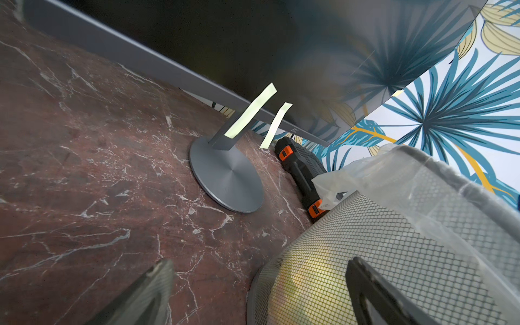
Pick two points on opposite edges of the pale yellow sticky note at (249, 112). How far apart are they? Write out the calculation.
True size: about 7.6 cm
Edges: (228, 137), (274, 85)
Size in pixels = sqrt((274 - 228)^2 + (137 - 85)^2) = 69 px
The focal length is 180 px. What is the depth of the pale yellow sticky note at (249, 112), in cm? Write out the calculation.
Distance = focal length * true size / size in pixels = 180 * 7.6 / 69 = 19.8 cm
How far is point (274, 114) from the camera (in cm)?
25.1
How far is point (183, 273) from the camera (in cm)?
22.2
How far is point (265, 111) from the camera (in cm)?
23.2
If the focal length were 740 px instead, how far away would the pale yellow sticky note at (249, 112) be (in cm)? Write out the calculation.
Distance = focal length * true size / size in pixels = 740 * 7.6 / 69 = 81.5 cm
